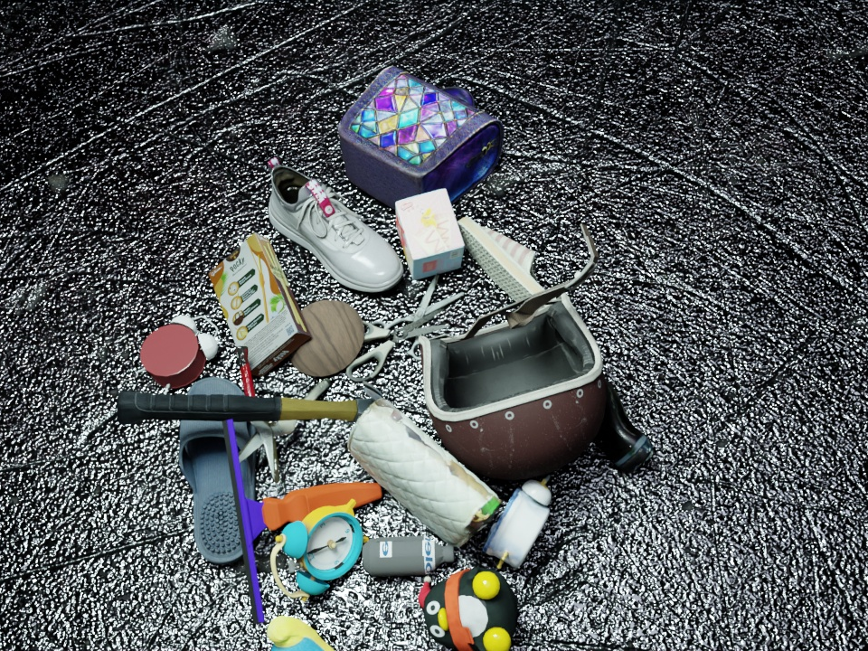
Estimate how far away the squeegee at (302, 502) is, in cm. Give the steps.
Edge pixels: (228, 420), (262, 621)
Actual span across the view ≈ 25.8 cm
Span in the image = √((262 - 228)² + (621 - 420)²) = 204 px
Focal length ≈ 830 px
Distance = focal length · actual span / span in the image = 830 · 25.8 / 204 = 105.0 cm
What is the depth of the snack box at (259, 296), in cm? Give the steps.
Edge pixels: (239, 243), (287, 358)
Actual span across the view ≈ 18.0 cm
Span in the image = √((287 - 239)² + (358 - 243)²) = 125 px
Distance = focal length · actual span / span in the image = 830 · 18.0 / 125 = 119.5 cm
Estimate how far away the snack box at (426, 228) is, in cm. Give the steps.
Edge pixels: (418, 194), (441, 273)
Actual span across the view ≈ 12.0 cm
Span in the image = √((441 - 418)² + (273 - 194)²) = 82 px
Distance = focal length · actual span / span in the image = 830 · 12.0 / 82 = 121.5 cm
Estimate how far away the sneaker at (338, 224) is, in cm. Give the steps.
Edge pixels: (268, 164), (402, 277)
Actual span across the view ≈ 25.9 cm
Span in the image = √((402 - 268)² + (277 - 164)²) = 175 px
Distance = focal length · actual span / span in the image = 830 · 25.9 / 175 = 122.8 cm
